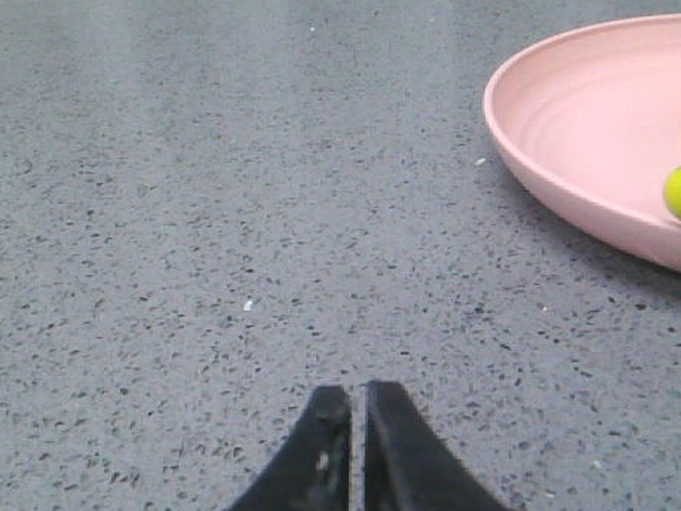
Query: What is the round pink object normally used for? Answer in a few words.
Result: Holding or serving food
Query: Need the farther of pixel x=91, y=447 and the pink plate at x=591, y=129 from the camera.
Result: pink plate at x=591, y=129
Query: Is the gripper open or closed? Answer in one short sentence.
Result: The gripper looks closed, with only a thin gap between its fingers.
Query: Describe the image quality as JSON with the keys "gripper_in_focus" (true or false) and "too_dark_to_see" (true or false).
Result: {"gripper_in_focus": false, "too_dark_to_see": false}
Query: how far apart the pink plate at x=591, y=129 and pixel x=413, y=271
I need it in centimeters. Leave out the unit.
Result: 11.7
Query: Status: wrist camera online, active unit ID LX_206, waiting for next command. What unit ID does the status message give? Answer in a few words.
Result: LX_206
